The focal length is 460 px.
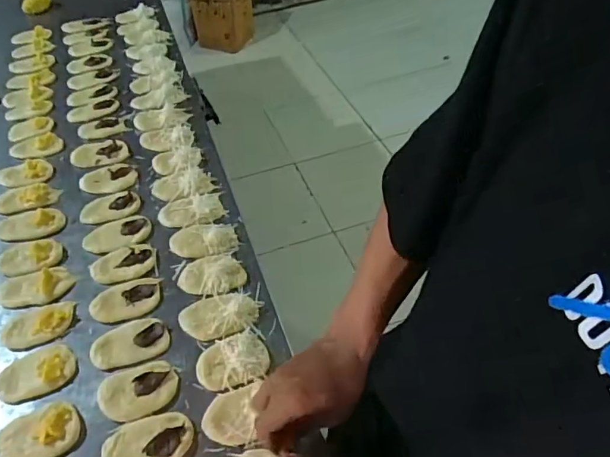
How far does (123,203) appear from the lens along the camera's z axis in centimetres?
70.7

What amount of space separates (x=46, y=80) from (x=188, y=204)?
50.6cm

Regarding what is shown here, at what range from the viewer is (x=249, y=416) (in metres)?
0.52

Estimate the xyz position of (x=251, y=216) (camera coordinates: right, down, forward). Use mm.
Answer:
(-217, -51, 1767)

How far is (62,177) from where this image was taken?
74.5cm

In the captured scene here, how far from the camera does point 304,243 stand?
1765mm

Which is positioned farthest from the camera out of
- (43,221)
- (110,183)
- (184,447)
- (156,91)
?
(156,91)

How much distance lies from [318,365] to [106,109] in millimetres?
663

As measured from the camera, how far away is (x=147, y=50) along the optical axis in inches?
38.38

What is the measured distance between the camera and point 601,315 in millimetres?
236

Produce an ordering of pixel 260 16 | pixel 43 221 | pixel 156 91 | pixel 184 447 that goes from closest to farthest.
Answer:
pixel 184 447 → pixel 43 221 → pixel 156 91 → pixel 260 16

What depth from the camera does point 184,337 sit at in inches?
22.88

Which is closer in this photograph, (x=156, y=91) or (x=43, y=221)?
(x=43, y=221)

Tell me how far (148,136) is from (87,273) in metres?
0.28

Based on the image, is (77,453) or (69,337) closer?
(77,453)

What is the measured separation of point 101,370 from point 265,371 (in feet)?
0.65

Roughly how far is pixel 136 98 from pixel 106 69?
14.0cm

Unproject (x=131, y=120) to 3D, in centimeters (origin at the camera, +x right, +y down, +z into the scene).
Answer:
(-32.8, -20.2, 82.6)

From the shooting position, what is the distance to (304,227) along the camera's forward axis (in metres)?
1.76

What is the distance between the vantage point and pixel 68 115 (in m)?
0.84

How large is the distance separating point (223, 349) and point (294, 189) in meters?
1.35

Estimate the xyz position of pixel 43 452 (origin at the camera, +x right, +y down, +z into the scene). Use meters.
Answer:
(-0.287, 0.244, 0.486)

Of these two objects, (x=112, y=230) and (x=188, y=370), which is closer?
(x=188, y=370)
